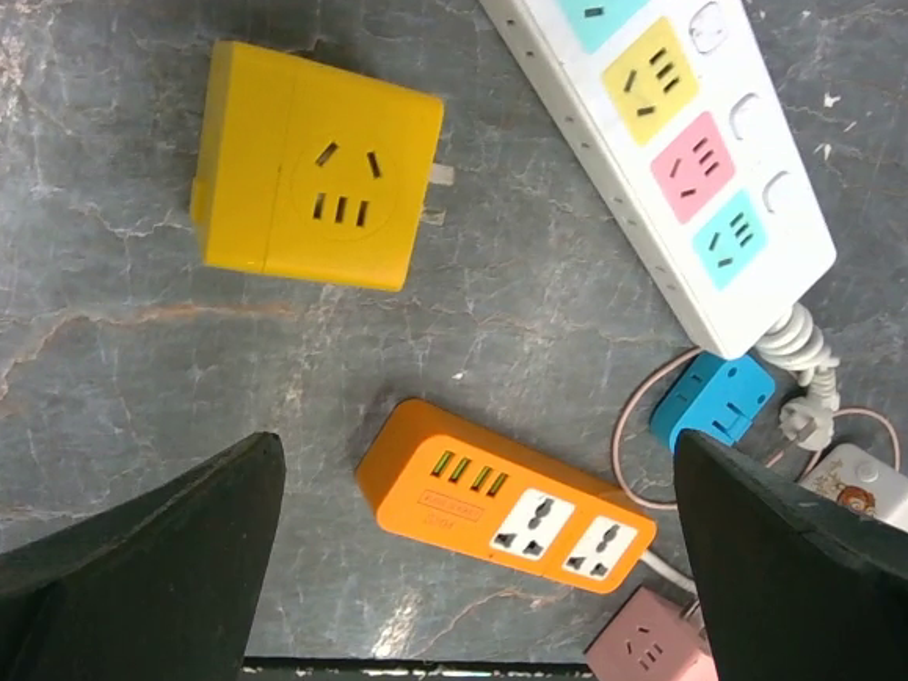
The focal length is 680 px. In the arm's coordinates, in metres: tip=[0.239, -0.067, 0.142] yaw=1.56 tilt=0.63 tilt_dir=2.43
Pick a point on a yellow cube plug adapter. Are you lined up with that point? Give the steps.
Yellow cube plug adapter: at (311, 167)
Spot straight below the gripper: (329, 278)
Offset right in the image ~ -0.015 m
Offset up in the image ~ 0.051 m
Image right, in the arm's axes = (cos(yaw), sin(yaw)) = (cos(1.56), sin(1.56)) = (0.011, 1.000)
Image up, in the arm's axes = (-sin(yaw), cos(yaw)) = (-1.000, 0.011)
Move = offset right * image right + offset up * image up = -0.015 * (0.011, 1.000) + 0.051 * (-1.000, 0.011) = (-0.051, -0.014) m
Target = tip + move = (0.239, -0.067) + (-0.051, -0.014) = (0.188, -0.081) m
Distance to move = sqrt((-0.051)**2 + (-0.014)**2) = 0.053 m
Lined up (within 0.02 m)? 0.053 >= 0.02, so no
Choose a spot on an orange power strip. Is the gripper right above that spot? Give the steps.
Orange power strip: at (507, 501)
Spot straight below the gripper: (329, 278)
Offset right in the image ~ 0.062 m
Offset up in the image ~ -0.103 m
Image right, in the arm's axes = (cos(yaw), sin(yaw)) = (cos(1.56), sin(1.56)) = (0.011, 1.000)
Image up, in the arm's axes = (-sin(yaw), cos(yaw)) = (-1.000, 0.011)
Move = offset right * image right + offset up * image up = 0.062 * (0.011, 1.000) + (-0.103) * (-1.000, 0.011) = (0.104, 0.061) m
Target = tip + move = (0.239, -0.067) + (0.104, 0.061) = (0.343, -0.006) m
Distance to move = sqrt(0.104**2 + 0.061**2) = 0.121 m
Lined up (within 0.02 m)? 0.121 >= 0.02, so no
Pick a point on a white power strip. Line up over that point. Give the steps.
White power strip: at (687, 151)
Spot straight below the gripper: (329, 278)
Offset right in the image ~ 0.140 m
Offset up in the image ~ 0.044 m
Image right, in the arm's axes = (cos(yaw), sin(yaw)) = (cos(1.56), sin(1.56)) = (0.011, 1.000)
Image up, in the arm's axes = (-sin(yaw), cos(yaw)) = (-1.000, 0.011)
Move = offset right * image right + offset up * image up = 0.140 * (0.011, 1.000) + 0.044 * (-1.000, 0.011) = (-0.042, 0.140) m
Target = tip + move = (0.239, -0.067) + (-0.042, 0.140) = (0.197, 0.073) m
Distance to move = sqrt((-0.042)**2 + 0.140**2) = 0.146 m
Lined up already (within 0.02 m)? 0.146 >= 0.02, so no
